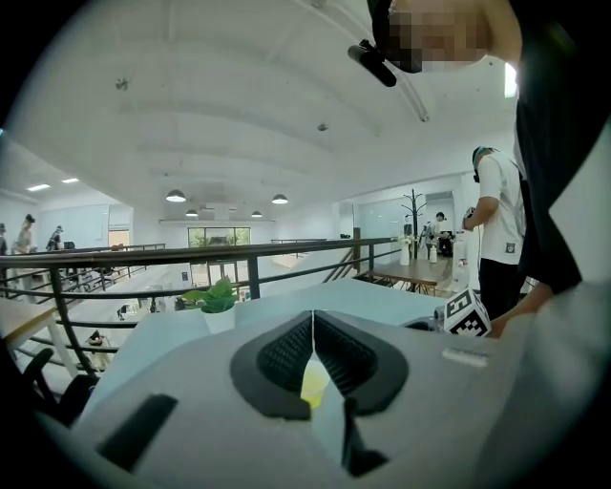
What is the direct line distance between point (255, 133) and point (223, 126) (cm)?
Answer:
78.6 cm
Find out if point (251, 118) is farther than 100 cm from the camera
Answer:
yes
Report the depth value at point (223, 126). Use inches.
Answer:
99.4 in
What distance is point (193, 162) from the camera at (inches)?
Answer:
133.8 in
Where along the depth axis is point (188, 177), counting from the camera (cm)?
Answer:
387.7 cm
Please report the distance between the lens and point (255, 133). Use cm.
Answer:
298.1 cm
